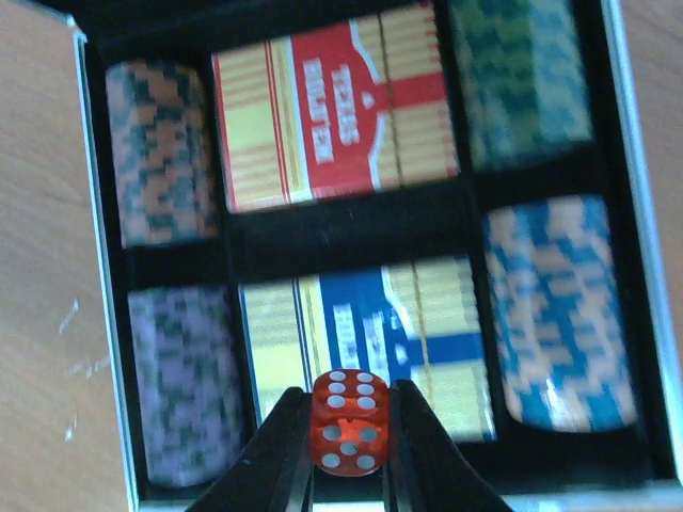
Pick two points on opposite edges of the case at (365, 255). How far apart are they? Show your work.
Physical size: about 21.0 cm
Opposite edges: (99, 255), (660, 255)
Size in pixels = 660 - 99 = 561 px
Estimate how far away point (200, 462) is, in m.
0.155
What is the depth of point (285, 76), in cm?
16.5
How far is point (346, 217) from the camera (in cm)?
17.1
